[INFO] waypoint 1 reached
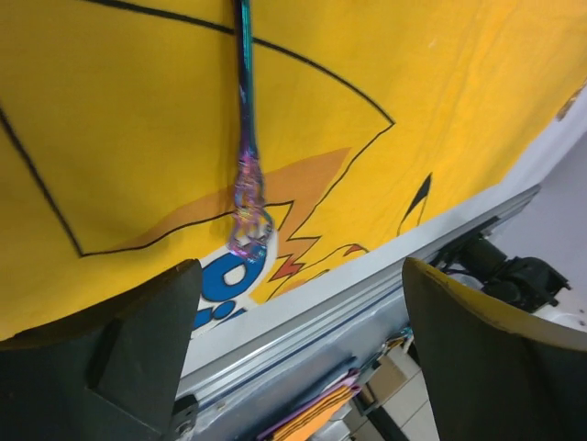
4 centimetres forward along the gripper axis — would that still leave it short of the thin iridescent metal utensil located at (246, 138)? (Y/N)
N.
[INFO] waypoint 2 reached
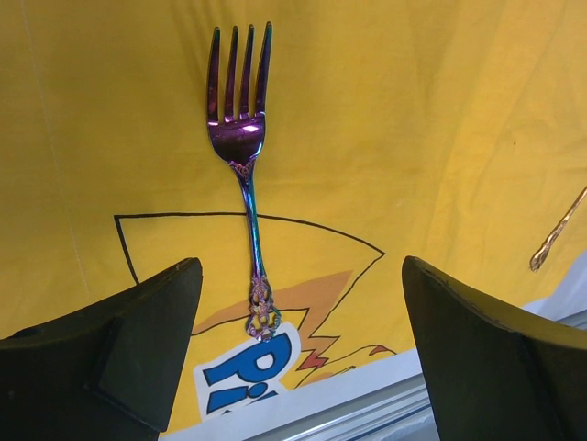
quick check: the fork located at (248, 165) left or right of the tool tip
Left.
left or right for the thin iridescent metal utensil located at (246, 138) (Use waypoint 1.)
Left.
